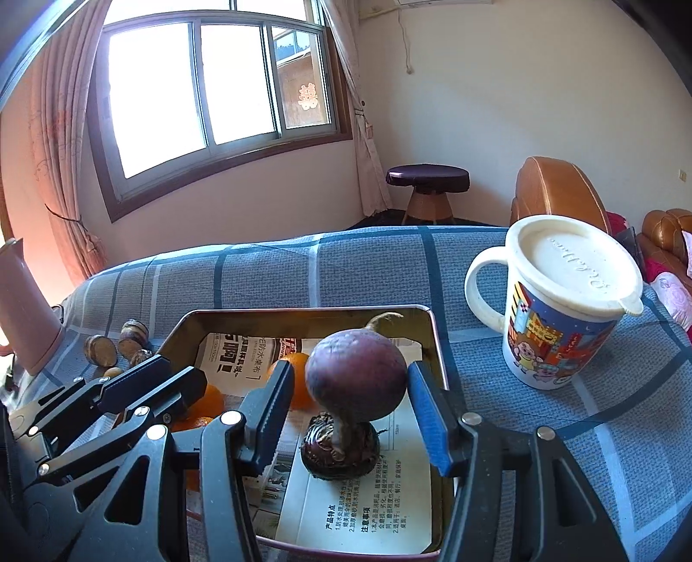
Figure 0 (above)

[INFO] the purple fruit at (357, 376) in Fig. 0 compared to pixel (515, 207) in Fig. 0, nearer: The purple fruit at (357, 376) in Fig. 0
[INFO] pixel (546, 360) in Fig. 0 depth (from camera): 13 cm
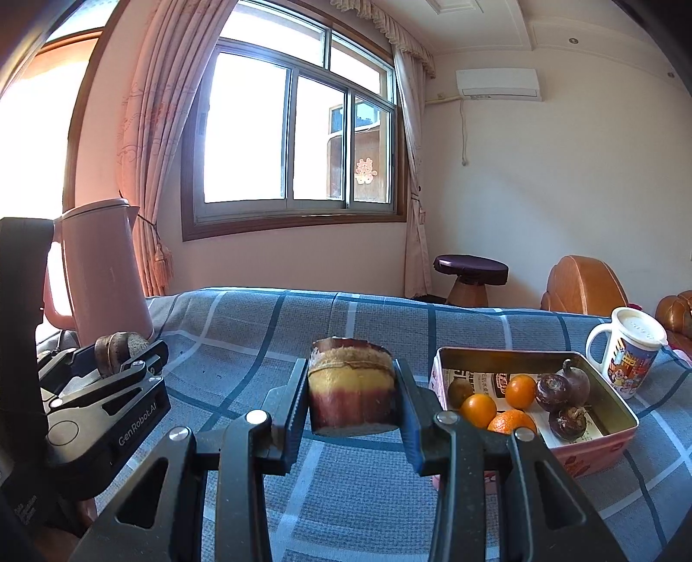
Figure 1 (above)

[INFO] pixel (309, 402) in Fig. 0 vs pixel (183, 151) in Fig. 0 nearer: Pixel (309, 402) in Fig. 0
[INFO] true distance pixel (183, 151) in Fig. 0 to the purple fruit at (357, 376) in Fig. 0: 147 cm
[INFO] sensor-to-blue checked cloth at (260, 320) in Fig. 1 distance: 35 cm
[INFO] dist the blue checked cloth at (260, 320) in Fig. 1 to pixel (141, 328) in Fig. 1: 19 cm
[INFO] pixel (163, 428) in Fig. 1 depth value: 19 cm
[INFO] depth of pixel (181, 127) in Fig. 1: 70 cm
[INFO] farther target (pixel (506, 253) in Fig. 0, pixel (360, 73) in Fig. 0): Pixel (360, 73) in Fig. 0
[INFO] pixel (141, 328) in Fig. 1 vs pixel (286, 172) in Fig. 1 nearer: Pixel (141, 328) in Fig. 1
